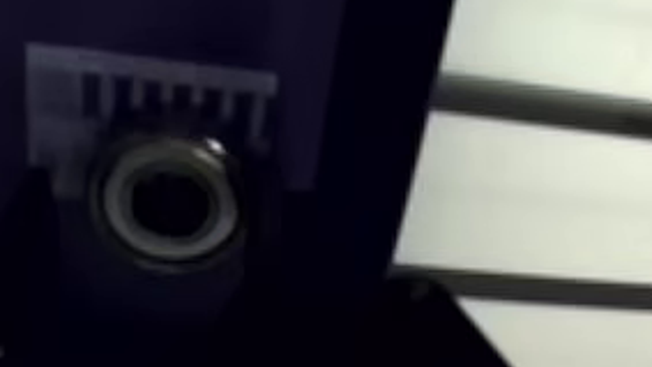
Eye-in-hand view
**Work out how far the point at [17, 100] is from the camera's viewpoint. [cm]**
17.2

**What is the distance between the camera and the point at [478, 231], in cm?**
20.1

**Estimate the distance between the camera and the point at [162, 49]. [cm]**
16.7

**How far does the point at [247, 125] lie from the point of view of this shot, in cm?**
17.7

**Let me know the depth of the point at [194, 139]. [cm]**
17.1

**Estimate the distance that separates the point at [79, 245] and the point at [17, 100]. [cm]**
3.8

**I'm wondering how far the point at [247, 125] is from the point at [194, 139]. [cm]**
1.2

